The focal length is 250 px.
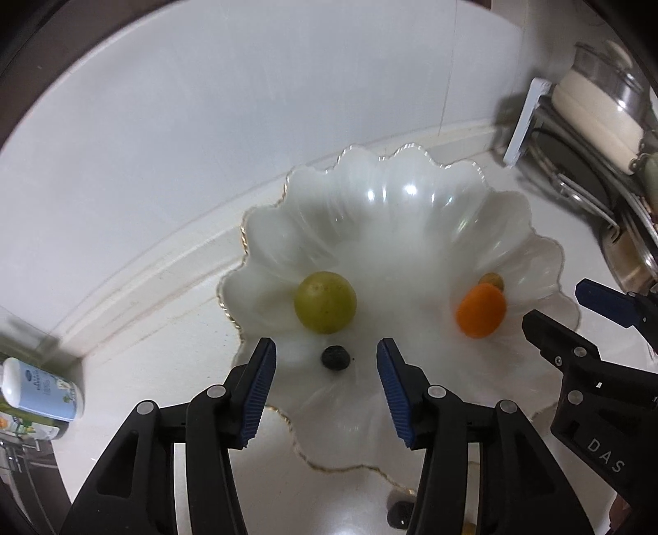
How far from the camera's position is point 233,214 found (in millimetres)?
225

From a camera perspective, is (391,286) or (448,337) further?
(391,286)

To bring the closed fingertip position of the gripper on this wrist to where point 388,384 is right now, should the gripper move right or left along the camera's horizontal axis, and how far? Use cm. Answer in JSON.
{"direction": "right", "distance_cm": 2.5}

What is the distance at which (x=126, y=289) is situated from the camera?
207 millimetres

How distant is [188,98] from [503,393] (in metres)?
0.347

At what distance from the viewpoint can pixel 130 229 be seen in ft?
0.572

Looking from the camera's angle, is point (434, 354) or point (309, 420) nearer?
point (309, 420)

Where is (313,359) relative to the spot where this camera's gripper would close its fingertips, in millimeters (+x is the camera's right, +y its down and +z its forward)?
(-9, 27, 58)

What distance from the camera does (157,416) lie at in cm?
6.1

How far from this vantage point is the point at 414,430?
0.064 meters

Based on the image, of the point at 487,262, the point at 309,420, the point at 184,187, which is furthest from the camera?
the point at 487,262

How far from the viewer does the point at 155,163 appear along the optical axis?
5.78 inches

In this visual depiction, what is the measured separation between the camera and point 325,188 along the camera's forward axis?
8.87 inches

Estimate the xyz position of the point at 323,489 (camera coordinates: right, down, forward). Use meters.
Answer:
(-0.002, 0.169, 0.151)

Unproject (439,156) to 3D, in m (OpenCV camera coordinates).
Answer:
(0.153, -0.165, 0.289)

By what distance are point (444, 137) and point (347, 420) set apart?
13.40 inches

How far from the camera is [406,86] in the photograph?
195 mm

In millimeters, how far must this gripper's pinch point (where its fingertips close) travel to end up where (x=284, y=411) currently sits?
51

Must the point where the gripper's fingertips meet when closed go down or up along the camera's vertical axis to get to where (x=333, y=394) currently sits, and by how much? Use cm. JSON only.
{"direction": "down", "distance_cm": 5.0}

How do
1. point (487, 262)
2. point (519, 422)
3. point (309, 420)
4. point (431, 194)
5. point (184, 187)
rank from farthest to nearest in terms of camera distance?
1. point (431, 194)
2. point (487, 262)
3. point (184, 187)
4. point (309, 420)
5. point (519, 422)

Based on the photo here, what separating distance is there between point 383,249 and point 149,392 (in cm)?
28.5

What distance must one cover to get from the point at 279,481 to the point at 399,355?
0.162 meters

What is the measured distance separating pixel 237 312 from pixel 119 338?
0.681 ft

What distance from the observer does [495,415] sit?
6.0 centimetres

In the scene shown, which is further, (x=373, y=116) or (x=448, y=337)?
(x=373, y=116)

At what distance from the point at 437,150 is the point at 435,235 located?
0.134m

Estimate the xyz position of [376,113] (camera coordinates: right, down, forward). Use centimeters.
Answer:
(5.0, -16.7, 21.3)
